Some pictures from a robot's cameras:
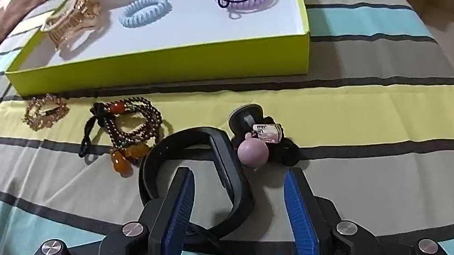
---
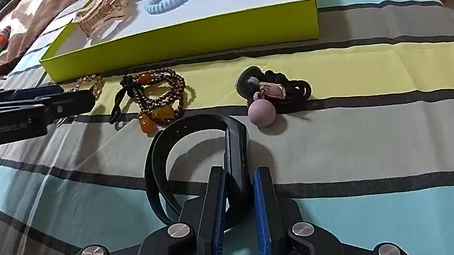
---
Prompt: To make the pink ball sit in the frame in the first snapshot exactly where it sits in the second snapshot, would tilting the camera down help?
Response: Yes

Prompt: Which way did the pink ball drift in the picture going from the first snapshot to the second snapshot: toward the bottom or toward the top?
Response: Toward the top

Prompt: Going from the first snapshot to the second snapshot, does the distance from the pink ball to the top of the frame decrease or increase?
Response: Decrease

